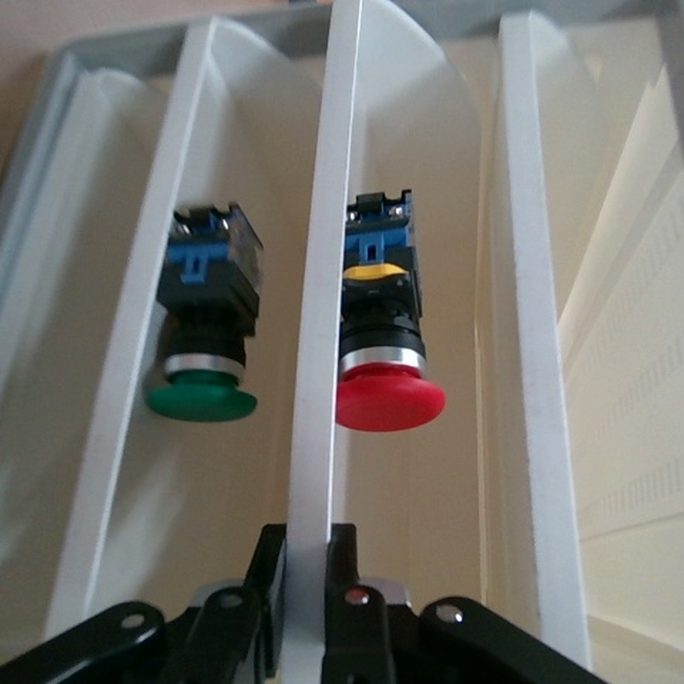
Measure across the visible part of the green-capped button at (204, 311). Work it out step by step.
Actual size ≈ 8.1 cm
Edges: (200, 422), (208, 206)
Size in pixels = √((208 − 200)² + (422 − 206)²) = 216 px
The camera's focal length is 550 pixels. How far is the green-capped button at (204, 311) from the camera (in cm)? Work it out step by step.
Distance = focal length × actual size / size in pixels = 550 × 8.1 / 216 = 20.6 cm
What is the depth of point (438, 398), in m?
0.17
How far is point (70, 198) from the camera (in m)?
0.24
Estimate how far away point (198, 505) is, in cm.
22.1
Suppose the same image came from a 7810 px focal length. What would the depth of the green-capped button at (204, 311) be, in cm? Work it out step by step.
Distance = focal length × actual size / size in pixels = 7810 × 8.1 / 216 = 292.9 cm
